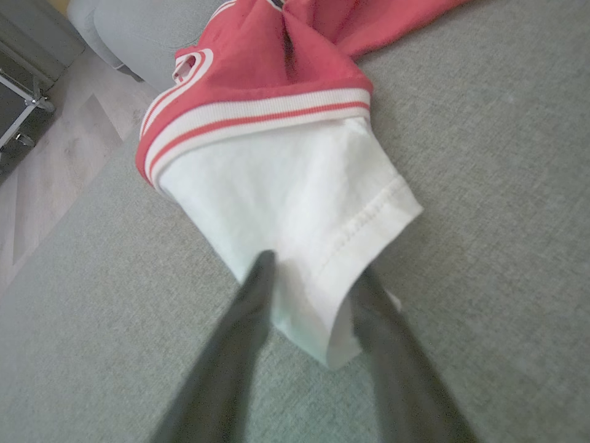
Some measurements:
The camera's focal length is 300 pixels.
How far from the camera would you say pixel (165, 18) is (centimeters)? ~53.8 centimeters
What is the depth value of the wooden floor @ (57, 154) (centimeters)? ~166.6 centimeters
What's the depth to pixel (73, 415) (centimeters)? ~15.7 centimeters
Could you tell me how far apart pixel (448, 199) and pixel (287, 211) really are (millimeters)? ~61 millimeters
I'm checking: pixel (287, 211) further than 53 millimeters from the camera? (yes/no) yes
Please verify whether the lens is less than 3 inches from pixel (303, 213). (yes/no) no
